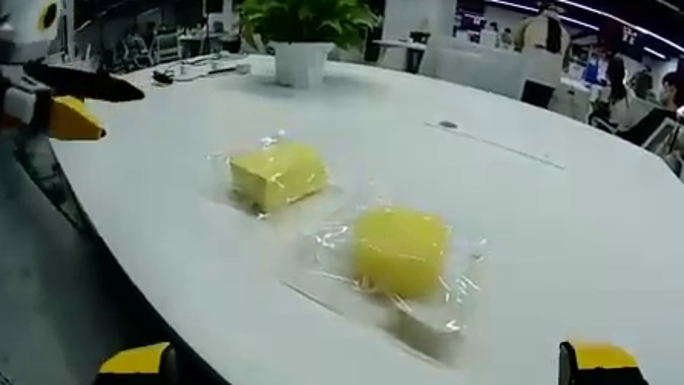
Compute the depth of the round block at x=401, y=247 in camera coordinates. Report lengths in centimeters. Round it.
24 centimeters.
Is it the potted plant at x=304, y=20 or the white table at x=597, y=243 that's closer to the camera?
The white table.
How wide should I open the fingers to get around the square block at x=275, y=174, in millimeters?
100 millimeters.
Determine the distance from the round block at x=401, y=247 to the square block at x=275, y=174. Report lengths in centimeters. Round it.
15 centimeters.
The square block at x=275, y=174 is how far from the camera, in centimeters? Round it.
31 centimeters.
